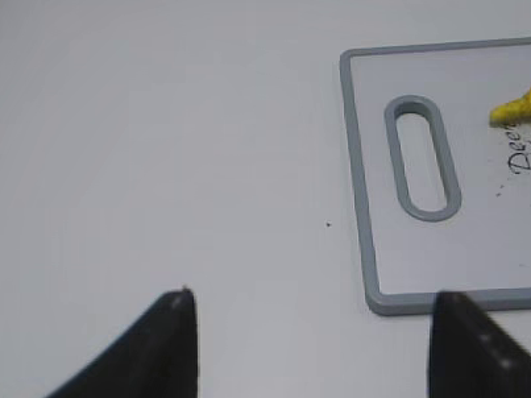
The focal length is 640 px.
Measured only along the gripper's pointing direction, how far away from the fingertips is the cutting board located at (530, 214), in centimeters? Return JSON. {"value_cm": 26.8}
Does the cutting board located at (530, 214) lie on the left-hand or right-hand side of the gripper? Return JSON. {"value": "right"}
